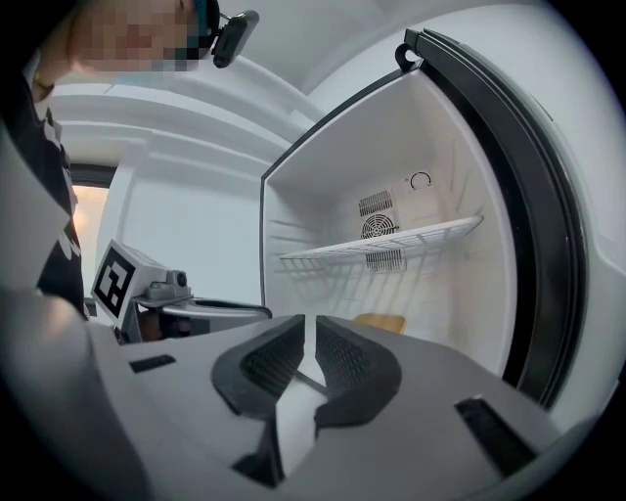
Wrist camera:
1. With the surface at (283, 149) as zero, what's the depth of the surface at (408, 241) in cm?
-78.9 centimeters
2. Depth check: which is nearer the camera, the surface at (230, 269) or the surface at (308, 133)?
The surface at (308, 133)
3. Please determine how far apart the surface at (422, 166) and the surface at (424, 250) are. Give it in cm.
19.2 centimeters
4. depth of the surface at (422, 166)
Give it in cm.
26.9 centimeters
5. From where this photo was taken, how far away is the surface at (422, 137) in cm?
20.3 centimeters
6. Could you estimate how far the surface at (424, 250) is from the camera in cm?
27.7 centimeters
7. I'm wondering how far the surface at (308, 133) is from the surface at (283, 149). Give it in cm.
95.5 centimeters
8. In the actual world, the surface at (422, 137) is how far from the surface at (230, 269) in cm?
91.4 centimeters
